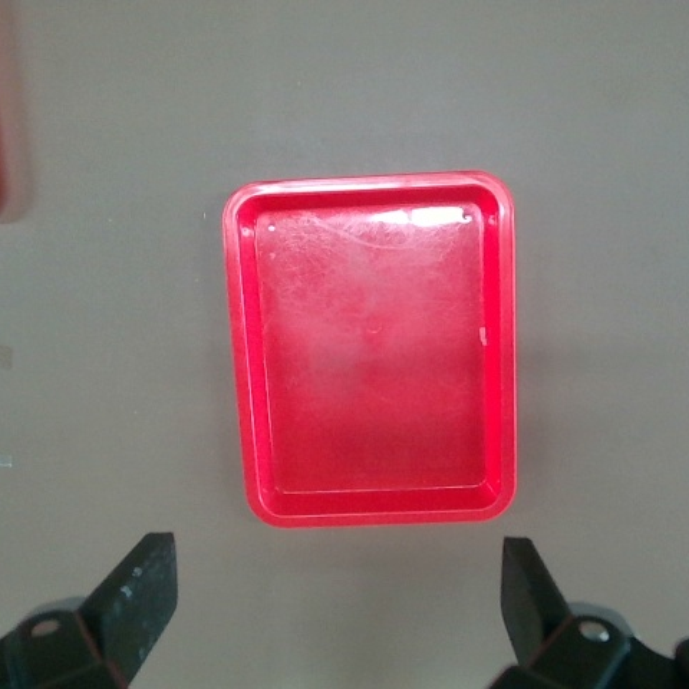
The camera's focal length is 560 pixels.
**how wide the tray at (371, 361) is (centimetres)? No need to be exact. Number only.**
27

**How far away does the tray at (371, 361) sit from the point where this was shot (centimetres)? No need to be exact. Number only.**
55

